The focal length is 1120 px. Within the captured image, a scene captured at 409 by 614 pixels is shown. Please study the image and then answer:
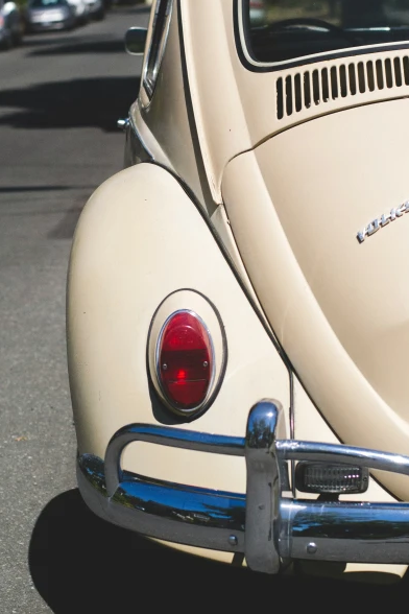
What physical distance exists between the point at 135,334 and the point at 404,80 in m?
1.02

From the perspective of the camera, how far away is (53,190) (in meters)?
10.2

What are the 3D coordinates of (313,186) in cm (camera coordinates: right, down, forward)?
(29, -32, 296)

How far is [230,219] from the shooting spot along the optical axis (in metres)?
3.05

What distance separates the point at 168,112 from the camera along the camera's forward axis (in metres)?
3.57

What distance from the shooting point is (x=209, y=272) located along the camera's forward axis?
298 centimetres

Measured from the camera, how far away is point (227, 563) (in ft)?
9.12

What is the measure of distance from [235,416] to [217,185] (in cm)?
70

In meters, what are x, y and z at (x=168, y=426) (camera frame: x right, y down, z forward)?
(-0.09, 0.30, 2.83)

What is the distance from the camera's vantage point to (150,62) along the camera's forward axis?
448 centimetres

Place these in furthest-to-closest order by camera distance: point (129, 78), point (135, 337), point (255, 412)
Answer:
1. point (129, 78)
2. point (135, 337)
3. point (255, 412)

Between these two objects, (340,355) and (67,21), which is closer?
(340,355)

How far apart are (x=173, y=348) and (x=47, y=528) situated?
135cm

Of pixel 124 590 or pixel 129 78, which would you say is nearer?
pixel 124 590

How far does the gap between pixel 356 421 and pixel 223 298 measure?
47cm

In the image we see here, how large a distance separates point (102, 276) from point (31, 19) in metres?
38.3

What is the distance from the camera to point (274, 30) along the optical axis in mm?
4422

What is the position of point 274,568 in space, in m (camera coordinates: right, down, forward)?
(0.16, 0.60, 2.57)

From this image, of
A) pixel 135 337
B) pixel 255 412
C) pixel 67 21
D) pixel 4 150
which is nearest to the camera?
pixel 255 412

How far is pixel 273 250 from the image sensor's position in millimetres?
2931

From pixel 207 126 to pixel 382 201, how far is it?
27.5 inches

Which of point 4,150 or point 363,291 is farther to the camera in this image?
point 4,150

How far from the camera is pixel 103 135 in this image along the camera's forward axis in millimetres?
14018
